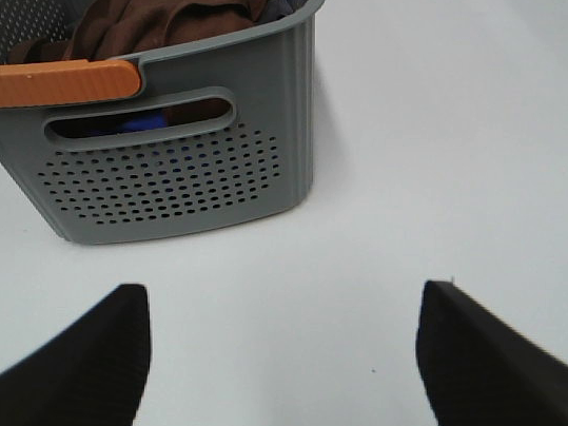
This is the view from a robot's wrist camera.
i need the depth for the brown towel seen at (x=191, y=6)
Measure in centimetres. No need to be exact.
41
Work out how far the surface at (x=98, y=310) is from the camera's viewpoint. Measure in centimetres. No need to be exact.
10
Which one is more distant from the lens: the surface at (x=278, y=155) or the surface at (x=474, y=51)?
surface at (x=474, y=51)
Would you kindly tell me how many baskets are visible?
There is one basket in view.
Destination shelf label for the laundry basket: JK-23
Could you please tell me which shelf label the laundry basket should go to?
JK-23
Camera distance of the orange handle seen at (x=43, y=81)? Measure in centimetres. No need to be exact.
29
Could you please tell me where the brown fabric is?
In the grey basket
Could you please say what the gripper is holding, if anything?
The gripper isn't holding anything.
